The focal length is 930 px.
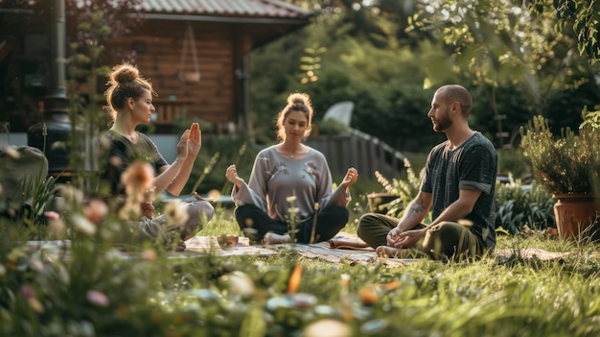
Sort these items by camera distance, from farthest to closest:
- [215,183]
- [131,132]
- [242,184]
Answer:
[215,183] > [242,184] > [131,132]

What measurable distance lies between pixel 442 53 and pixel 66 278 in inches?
58.0

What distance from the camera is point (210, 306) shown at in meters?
2.92

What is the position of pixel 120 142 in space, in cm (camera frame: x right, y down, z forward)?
(-111, -16, 573)

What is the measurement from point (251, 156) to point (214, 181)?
0.97 metres

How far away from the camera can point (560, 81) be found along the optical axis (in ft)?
50.3

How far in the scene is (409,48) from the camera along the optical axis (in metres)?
30.5

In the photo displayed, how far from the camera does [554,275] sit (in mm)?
5039

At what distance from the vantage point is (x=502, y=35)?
308 centimetres

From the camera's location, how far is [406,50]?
2767cm

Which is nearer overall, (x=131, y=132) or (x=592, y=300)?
(x=592, y=300)

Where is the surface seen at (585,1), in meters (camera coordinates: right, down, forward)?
(1.70, -1.00, 5.53)

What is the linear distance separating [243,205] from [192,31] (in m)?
10.7

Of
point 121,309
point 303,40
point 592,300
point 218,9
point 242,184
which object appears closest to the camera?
point 121,309

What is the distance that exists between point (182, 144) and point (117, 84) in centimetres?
71

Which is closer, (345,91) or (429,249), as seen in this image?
(429,249)

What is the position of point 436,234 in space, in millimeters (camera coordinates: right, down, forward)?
(852, 412, 5773)

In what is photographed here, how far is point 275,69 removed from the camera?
2766 centimetres

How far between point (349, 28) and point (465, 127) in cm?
2524

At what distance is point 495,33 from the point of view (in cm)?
316

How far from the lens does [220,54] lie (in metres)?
17.9

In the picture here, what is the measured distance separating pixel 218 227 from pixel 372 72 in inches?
802

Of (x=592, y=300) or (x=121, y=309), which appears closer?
(x=121, y=309)
